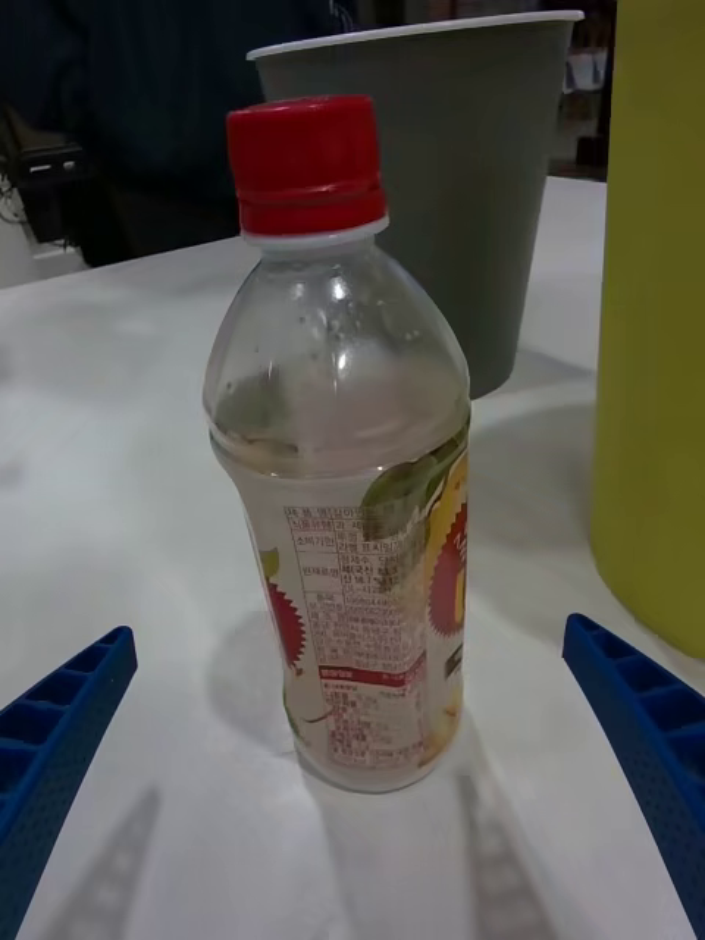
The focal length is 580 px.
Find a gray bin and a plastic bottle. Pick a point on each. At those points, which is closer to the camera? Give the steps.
Gray bin: pixel (439, 190), depth ≈ 34.3 cm
Plastic bottle: pixel (344, 469), depth ≈ 12.8 cm
Comparison: 12.8 < 34.3
Answer: plastic bottle
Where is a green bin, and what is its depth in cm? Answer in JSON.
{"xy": [654, 322], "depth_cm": 19.7}
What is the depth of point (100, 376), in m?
0.54
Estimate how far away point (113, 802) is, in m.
0.21
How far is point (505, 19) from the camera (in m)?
0.29
